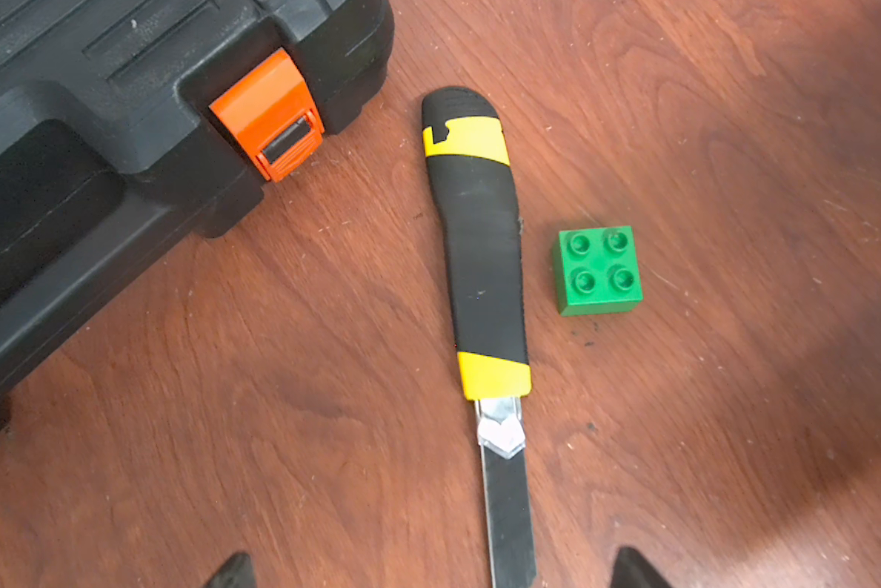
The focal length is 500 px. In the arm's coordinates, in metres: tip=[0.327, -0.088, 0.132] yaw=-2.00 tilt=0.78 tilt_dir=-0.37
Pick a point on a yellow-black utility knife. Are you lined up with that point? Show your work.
Yellow-black utility knife: pixel (465, 147)
Going straight down, the gripper lands at: (457, 502)
Error right in the picture ≈ 0.006 m
Error up in the picture ≈ 0.147 m
Picture right, in the arm's axes = (cos(yaw), sin(yaw)) = (cos(-2.00), sin(-2.00)) = (-0.416, -0.909)
Picture up, in the arm's axes = (-sin(yaw), cos(yaw)) = (0.909, -0.416)
Move = error right × picture right + error up × picture up = 0.006 × (-0.416, -0.909) + 0.147 × (0.909, -0.416) = (0.131, -0.067) m
New position = tip + move = (0.327, -0.088) + (0.131, -0.067) = (0.458, -0.155) m
Length of the move = √(0.131² + (-0.067)²) = 0.147 m
Lined up (within 0.02 m)? 0.147 ≥ 0.02, so no
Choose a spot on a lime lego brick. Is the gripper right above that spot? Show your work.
Lime lego brick: pixel (599, 276)
Going straight down, the gripper lands at: (457, 502)
Error right in the picture ≈ 0.062 m
Error up in the picture ≈ 0.086 m
Picture right, in the arm's axes = (cos(yaw), sin(yaw)) = (cos(-2.00), sin(-2.00)) = (-0.416, -0.909)
Picture up, in the arm's axes = (-sin(yaw), cos(yaw)) = (0.909, -0.416)
Move = error right × picture right + error up × picture up = 0.062 × (-0.416, -0.909) + 0.086 × (0.909, -0.416) = (0.052, -0.092) m
New position = tip + move = (0.327, -0.088) + (0.052, -0.092) = (0.379, -0.180) m
Length of the move = √(0.052² + (-0.092)²) = 0.106 m
Lined up (within 0.02 m)? 0.106 ≥ 0.02, so no
